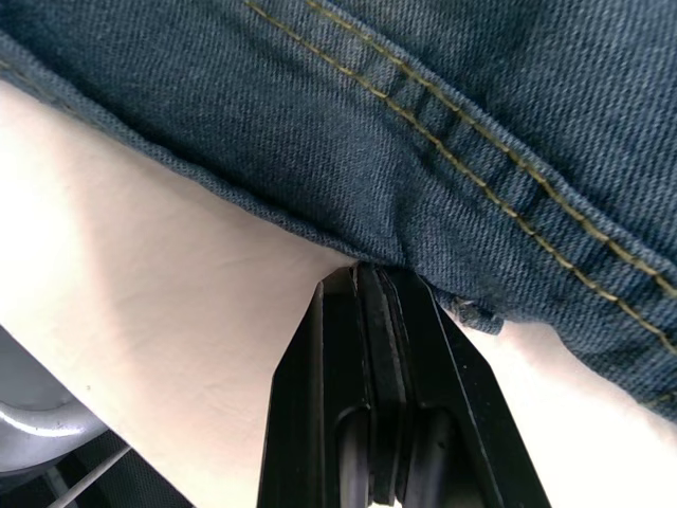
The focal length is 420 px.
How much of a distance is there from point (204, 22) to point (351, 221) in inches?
1.86

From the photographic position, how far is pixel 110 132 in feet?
0.278

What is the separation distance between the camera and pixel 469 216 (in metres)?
0.077

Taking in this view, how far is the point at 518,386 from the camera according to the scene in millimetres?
100

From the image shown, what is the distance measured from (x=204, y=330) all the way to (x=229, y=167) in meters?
0.041

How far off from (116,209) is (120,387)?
4.6cm

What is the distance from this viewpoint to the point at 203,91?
0.079 meters

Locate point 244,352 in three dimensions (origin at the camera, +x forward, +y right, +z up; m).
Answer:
(0.100, -0.023, -0.025)

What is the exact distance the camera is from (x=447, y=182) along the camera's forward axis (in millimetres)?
77

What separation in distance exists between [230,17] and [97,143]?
1.74 inches

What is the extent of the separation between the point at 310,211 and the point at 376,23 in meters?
0.037

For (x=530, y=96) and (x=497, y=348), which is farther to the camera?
(x=497, y=348)

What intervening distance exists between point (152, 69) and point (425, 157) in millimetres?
55

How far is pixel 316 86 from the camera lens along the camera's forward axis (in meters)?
0.078

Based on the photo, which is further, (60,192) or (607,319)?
(60,192)

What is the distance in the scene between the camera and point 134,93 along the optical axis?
0.263ft

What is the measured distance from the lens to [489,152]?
0.072 meters

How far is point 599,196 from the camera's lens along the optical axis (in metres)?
0.068

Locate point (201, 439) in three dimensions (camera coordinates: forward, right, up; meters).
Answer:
(0.106, -0.035, -0.049)

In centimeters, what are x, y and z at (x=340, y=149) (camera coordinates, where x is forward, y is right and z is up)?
(8.1, 0.0, 2.0)

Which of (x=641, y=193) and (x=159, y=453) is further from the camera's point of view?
(x=159, y=453)
